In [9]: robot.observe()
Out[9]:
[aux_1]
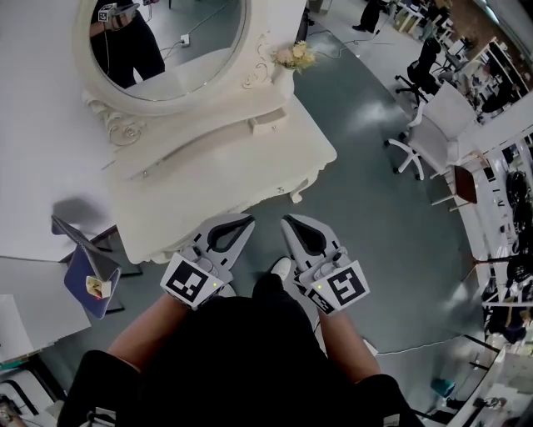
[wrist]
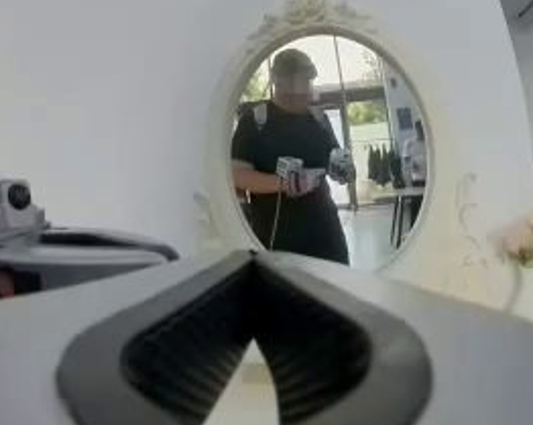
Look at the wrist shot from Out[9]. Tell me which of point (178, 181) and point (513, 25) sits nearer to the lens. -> Point (178, 181)
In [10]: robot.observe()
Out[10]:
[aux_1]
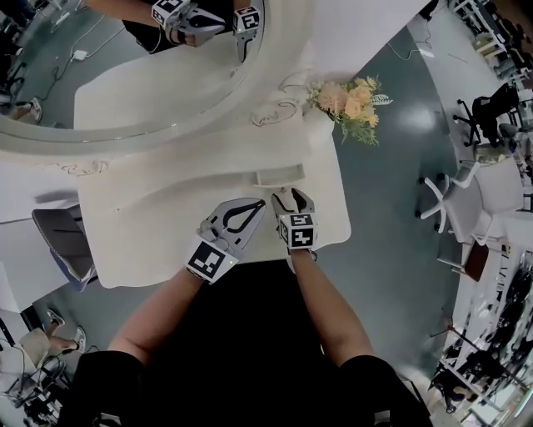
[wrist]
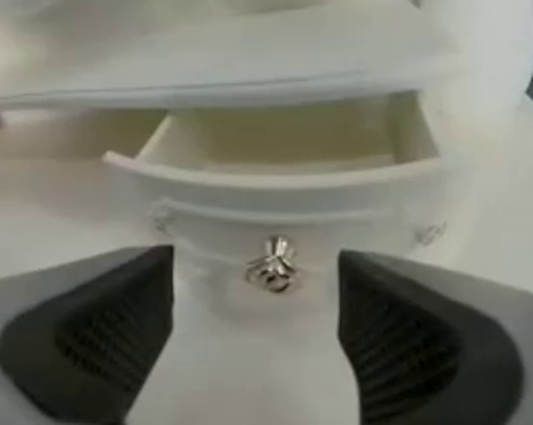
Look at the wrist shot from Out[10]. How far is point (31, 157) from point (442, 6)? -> 44.0 cm
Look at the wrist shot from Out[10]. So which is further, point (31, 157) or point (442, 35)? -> Point (31, 157)
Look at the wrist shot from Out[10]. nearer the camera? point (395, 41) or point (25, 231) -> Point (395, 41)
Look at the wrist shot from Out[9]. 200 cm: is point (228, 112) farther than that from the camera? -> No
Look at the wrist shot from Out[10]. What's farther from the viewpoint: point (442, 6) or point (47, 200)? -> Point (47, 200)
